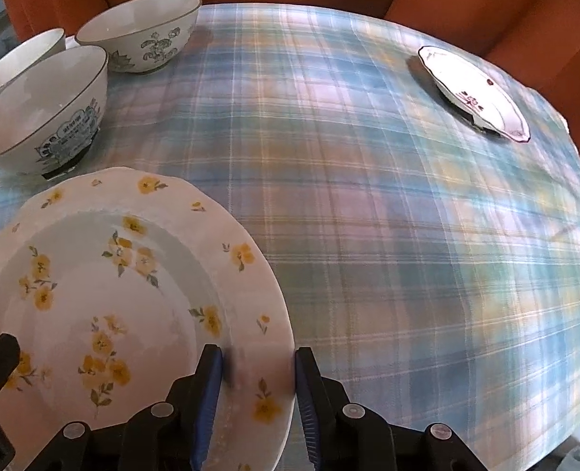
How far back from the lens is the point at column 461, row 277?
Approx. 195 mm.
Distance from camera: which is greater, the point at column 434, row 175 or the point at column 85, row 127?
The point at column 434, row 175.
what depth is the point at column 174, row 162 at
Approx. 198 mm.
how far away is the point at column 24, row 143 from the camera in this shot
Approx. 113 mm.
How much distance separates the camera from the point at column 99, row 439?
Approx. 52 mm.
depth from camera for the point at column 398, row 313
Approx. 175 mm.
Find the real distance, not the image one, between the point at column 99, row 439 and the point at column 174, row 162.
Approx. 185 mm.
